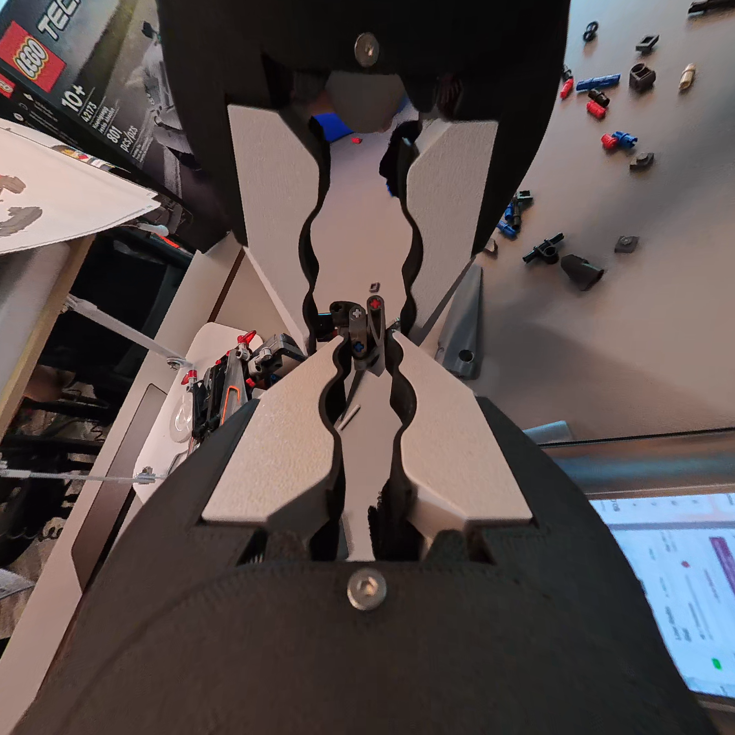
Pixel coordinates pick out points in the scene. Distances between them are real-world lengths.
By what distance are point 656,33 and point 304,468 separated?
0.333 metres

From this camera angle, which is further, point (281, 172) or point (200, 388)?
point (200, 388)

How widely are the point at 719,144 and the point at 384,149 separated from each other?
0.851 feet

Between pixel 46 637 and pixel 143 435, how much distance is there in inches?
10.66

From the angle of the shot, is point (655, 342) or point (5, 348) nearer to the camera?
point (655, 342)

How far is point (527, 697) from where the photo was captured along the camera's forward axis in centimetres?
3.9

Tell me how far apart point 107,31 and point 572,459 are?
604mm

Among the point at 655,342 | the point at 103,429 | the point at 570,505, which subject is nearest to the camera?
the point at 570,505

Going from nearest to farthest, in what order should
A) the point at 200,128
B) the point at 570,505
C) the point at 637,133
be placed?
the point at 570,505 → the point at 200,128 → the point at 637,133

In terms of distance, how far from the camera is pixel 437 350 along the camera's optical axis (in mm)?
201

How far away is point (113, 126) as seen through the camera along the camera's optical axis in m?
0.372

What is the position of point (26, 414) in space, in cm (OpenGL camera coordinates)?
(-277.7, -37.9, -259.2)

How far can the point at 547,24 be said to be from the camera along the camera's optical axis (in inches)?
2.89

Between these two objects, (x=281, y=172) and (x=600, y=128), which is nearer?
(x=281, y=172)

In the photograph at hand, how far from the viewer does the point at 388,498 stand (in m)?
0.196

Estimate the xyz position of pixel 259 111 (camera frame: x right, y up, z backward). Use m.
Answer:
(-0.029, 0.069, -0.085)

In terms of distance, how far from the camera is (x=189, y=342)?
0.446 meters

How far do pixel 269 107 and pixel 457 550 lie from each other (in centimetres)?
11.5

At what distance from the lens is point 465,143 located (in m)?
0.090

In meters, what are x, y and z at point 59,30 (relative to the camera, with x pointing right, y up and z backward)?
(-0.317, 0.347, -0.330)

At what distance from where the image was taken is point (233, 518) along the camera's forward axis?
0.063 meters

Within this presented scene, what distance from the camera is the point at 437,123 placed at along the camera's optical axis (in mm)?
91

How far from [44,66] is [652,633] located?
1.901 ft
